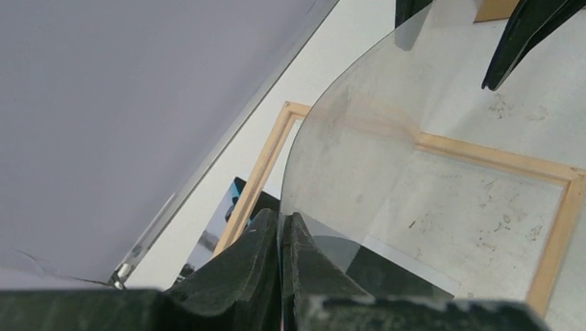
How far is pixel x=224, y=37 to pixel x=149, y=222?
a) 12.3 cm
b) 36.9 cm
c) 17.7 cm
d) 25.6 cm
b
How far is pixel x=149, y=222 from me, looking through this camera?
a) 78.8 cm
b) 191.6 cm
c) 122.9 cm
d) 298.7 cm
a
What's the as-the-crow-flies distance from pixel x=362, y=45 to pixel x=443, y=178?
a) 27.4 cm
b) 49.0 cm
c) 87.6 cm
a
How far is pixel x=224, y=37 from me, looking through this camera?
a) 112.6 cm
b) 68.5 cm
b
how far is pixel x=120, y=207 from pixel x=132, y=174 in real life
a) 6.9 cm
b) 11.3 cm
a
Which one is more in the foreground, pixel x=120, y=207 or pixel x=443, y=178?
a) pixel x=443, y=178
b) pixel x=120, y=207
a
